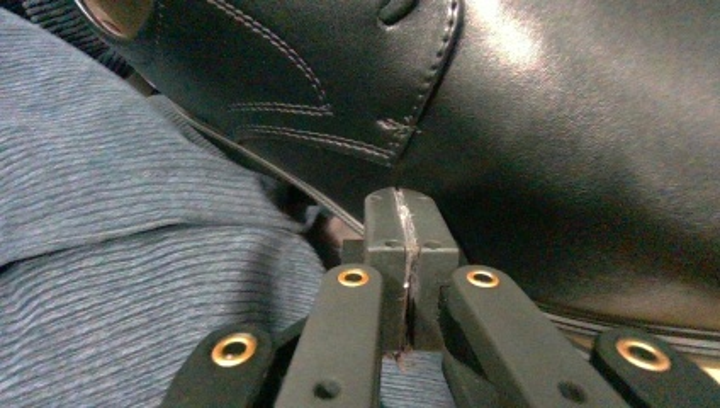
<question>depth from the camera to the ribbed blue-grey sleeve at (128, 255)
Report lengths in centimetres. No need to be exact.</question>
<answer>~13 centimetres</answer>
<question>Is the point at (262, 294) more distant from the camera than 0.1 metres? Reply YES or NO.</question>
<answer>YES</answer>
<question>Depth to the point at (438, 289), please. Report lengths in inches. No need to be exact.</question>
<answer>~3 inches</answer>
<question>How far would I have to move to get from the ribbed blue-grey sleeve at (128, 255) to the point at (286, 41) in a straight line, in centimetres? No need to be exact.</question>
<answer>~9 centimetres</answer>
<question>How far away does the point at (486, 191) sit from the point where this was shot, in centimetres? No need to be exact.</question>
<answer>~12 centimetres</answer>
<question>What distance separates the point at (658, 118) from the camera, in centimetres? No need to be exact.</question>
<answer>~9 centimetres</answer>
